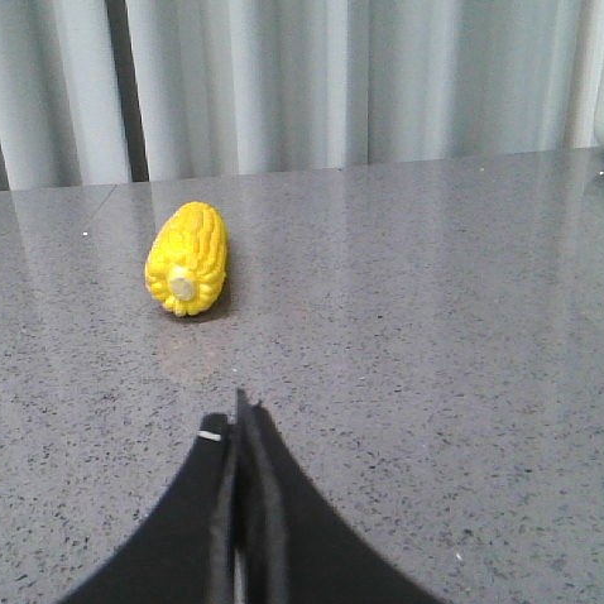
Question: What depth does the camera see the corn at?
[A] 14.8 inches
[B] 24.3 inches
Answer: A

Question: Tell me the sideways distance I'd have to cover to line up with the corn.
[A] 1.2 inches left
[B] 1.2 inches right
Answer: A

